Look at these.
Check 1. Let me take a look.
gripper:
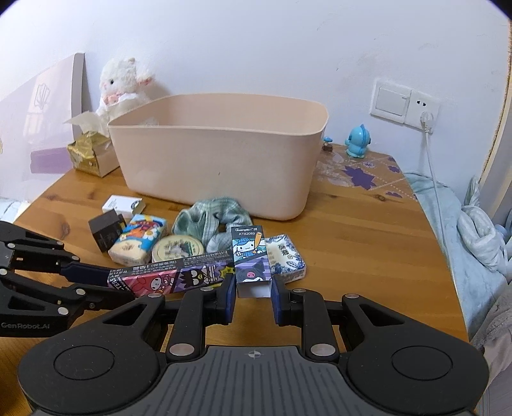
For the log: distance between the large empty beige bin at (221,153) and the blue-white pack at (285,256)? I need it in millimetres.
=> ~121 millimeters
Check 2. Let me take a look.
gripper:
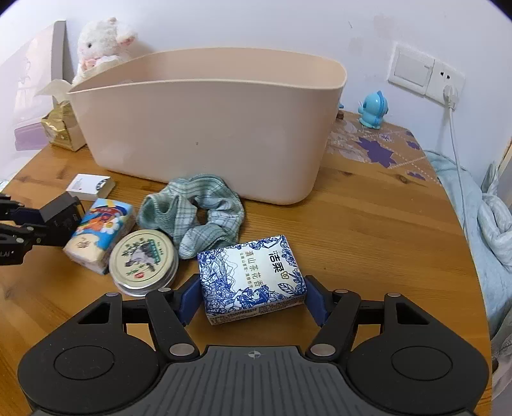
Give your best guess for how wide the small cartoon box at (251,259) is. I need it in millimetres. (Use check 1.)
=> About 21 millimeters across.
